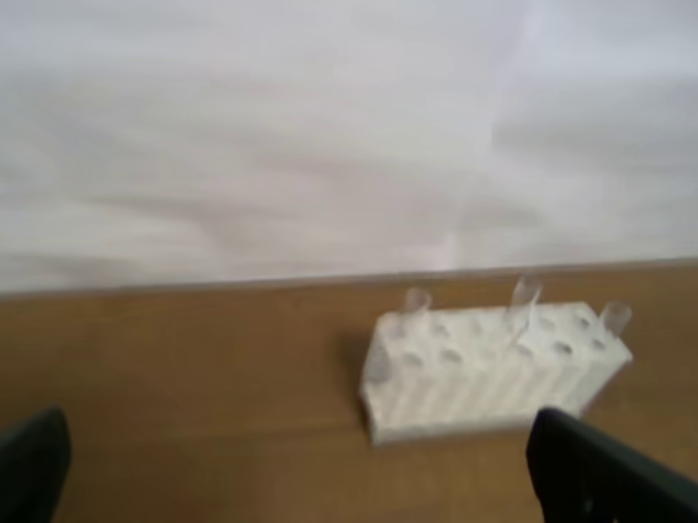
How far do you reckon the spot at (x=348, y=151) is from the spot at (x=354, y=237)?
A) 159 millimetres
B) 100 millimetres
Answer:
B) 100 millimetres
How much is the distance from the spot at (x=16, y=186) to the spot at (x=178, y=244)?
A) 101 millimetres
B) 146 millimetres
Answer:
B) 146 millimetres
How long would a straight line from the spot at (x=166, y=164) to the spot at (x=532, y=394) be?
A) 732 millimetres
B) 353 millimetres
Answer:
B) 353 millimetres
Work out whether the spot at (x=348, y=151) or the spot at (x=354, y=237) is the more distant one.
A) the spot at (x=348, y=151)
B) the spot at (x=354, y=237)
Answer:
B) the spot at (x=354, y=237)
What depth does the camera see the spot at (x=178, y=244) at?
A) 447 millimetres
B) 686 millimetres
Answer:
A) 447 millimetres
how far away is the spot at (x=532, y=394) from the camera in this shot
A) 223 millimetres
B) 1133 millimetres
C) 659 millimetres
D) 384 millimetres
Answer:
D) 384 millimetres
